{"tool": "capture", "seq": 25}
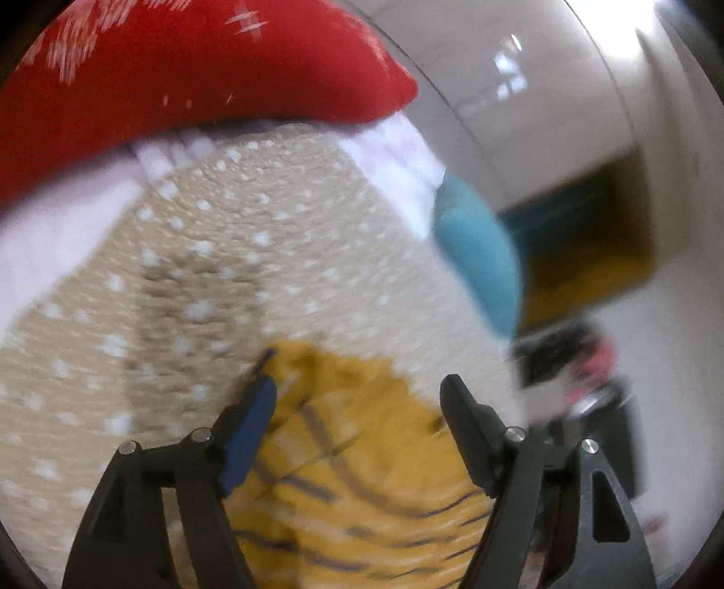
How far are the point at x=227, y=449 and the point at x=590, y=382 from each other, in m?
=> approximately 2.35 m
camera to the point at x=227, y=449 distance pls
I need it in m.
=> approximately 0.07 m
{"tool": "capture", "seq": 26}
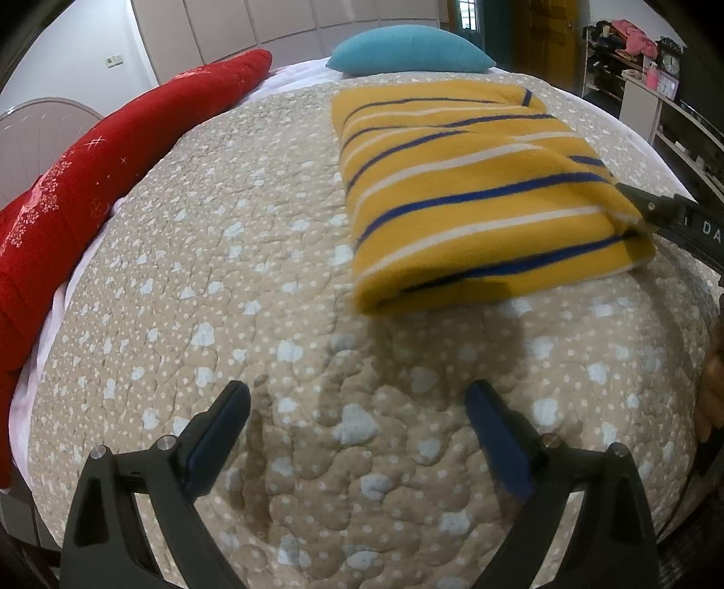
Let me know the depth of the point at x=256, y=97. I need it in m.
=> approximately 0.60 m
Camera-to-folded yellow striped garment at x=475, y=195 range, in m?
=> approximately 0.11 m
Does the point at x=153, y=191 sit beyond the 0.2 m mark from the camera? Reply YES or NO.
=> YES
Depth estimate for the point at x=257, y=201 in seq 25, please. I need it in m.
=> approximately 0.25 m
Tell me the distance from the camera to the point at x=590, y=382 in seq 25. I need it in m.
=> approximately 1.49 m
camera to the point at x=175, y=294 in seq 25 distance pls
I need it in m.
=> approximately 0.16 m
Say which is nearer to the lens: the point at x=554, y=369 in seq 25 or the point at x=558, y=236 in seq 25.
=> the point at x=554, y=369 in seq 25
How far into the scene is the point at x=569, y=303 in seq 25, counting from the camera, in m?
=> approximately 2.15 m
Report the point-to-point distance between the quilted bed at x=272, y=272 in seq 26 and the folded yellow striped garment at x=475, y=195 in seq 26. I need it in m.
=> approximately 0.13 m
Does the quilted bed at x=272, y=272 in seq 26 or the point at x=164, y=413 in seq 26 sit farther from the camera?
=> the quilted bed at x=272, y=272 in seq 26
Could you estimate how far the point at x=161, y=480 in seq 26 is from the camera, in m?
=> approximately 0.05 m
